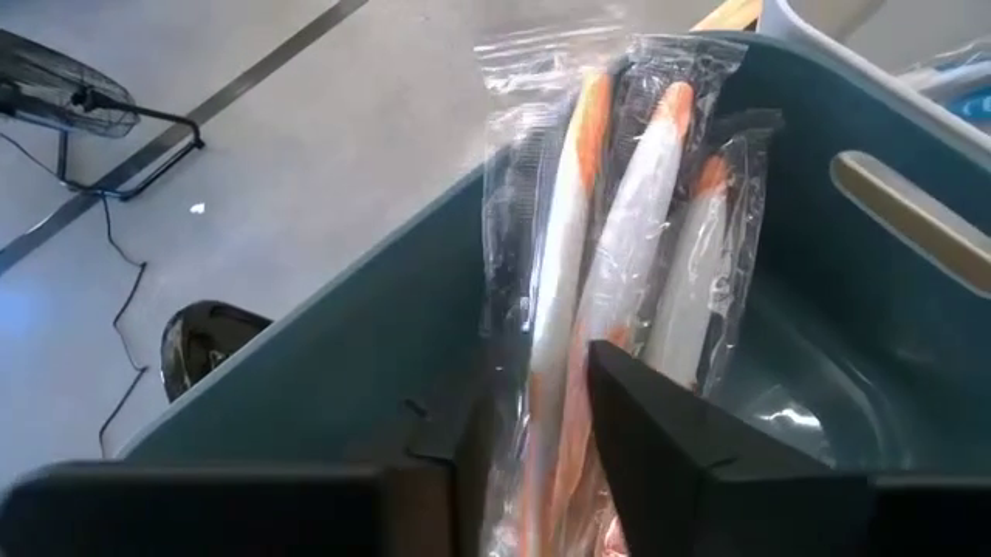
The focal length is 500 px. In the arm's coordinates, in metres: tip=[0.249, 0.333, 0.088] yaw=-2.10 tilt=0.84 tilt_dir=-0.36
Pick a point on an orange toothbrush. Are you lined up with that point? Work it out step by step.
Orange toothbrush: pixel (541, 372)
Where the gripper would land if lowered vertically: (549, 381)
Gap right in the image ≈ -0.002 m
Gap up in the image ≈ 0.003 m
Image right, in the arm's axes = (cos(yaw), sin(yaw)) = (cos(-2.10), sin(-2.10)) = (-0.505, -0.863)
Image up, in the arm's axes = (-sin(yaw), cos(yaw)) = (0.863, -0.505)
Move = gap right × image right + gap up × image up = -0.002 × (-0.505, -0.863) + 0.003 × (0.863, -0.505) = (0.004, 0.000) m
Goal = tip + move = (0.249, 0.333) + (0.004, 0.000) = (0.253, 0.333) m
Distance to move = √(0.004² + 0.000²) = 0.004 m
Lined up (within 0.02 m)? 0.004 < 0.02, so yes
